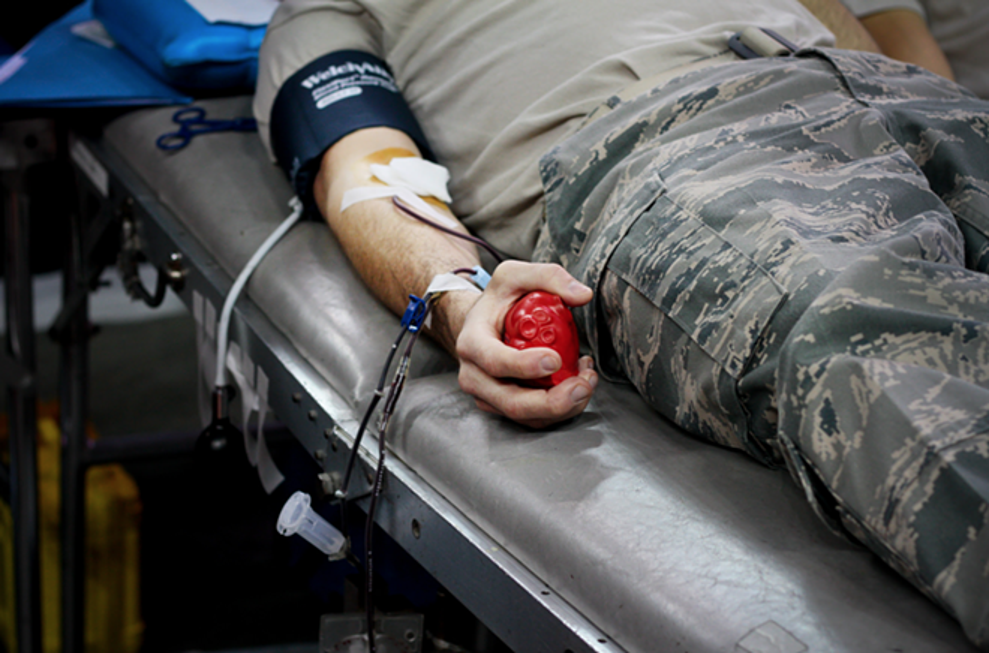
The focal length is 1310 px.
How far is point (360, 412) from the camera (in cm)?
114.1
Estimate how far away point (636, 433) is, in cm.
106.2
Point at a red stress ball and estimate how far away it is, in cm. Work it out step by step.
Pixel: (544, 333)
Opposite edges: (525, 295), (568, 378)
Span in pixels = √((568 - 525)² + (378 - 295)²) = 93 px
True span ≈ 7.3 cm
Distance from the camera = focal length × true span / span in pixels = 1310 × 7.3 / 93 = 102.8 cm
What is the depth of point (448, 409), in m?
1.097
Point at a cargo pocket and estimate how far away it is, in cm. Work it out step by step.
Pixel: (687, 319)
Opposite edges: (654, 202), (726, 445)
Span in pixels = √((726 - 654)² + (445 - 202)²) = 253 px
True span ≈ 19.6 cm
Distance from the camera = focal length × true span / span in pixels = 1310 × 19.6 / 253 = 101.5 cm
